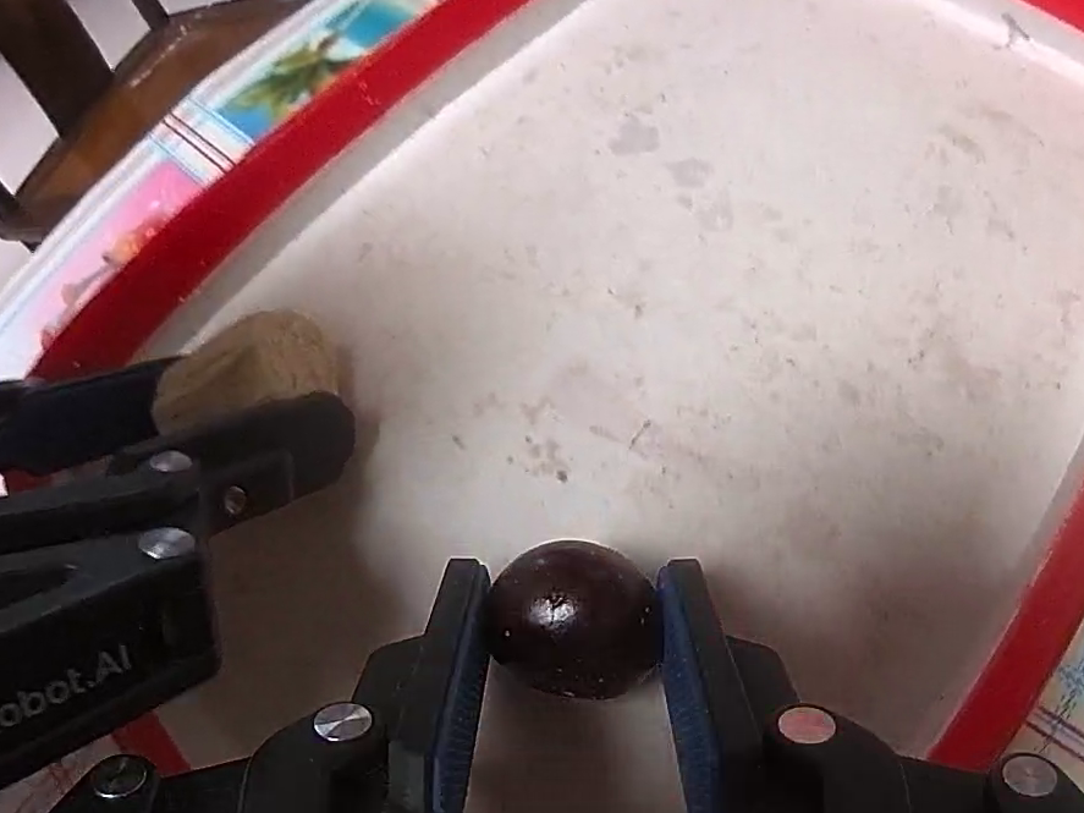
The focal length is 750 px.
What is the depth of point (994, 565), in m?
0.119
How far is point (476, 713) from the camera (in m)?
0.096
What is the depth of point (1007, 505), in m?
0.124
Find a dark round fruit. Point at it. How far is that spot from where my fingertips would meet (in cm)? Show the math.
Where the fingertips would meet: at (569, 593), depth: about 12.9 cm
Dark round fruit: at (572, 615), depth: about 10.5 cm
Ahead = object depth - fingertip depth = 10.5 - 12.9 = -2.4 cm
Right of the fingertips: about 0.0 cm
Down from the fingertips: about -0.3 cm
Straight-line distance = sqrt(ahead^2 + right^2 + down^2) = sqrt((-2.4)^2 + 0.0^2 + (-0.3)^2) = 2.4 cm
